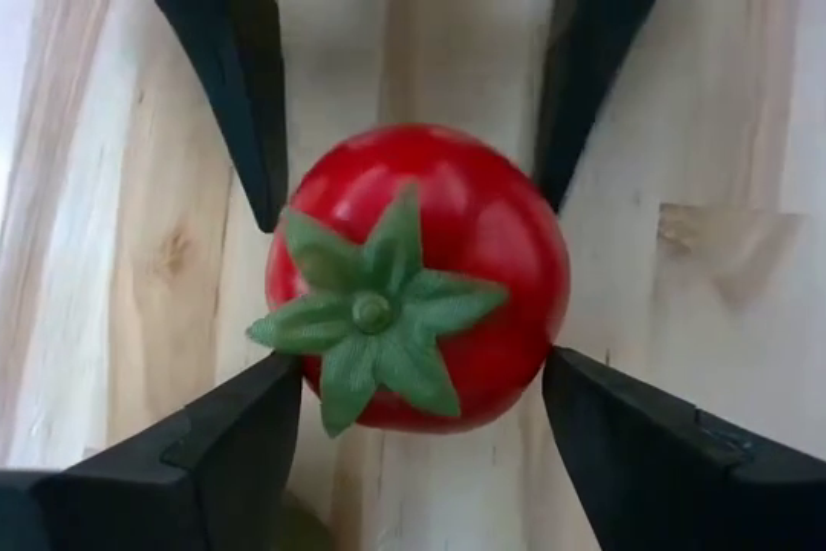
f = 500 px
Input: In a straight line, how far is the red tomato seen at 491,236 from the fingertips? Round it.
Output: 0.03m
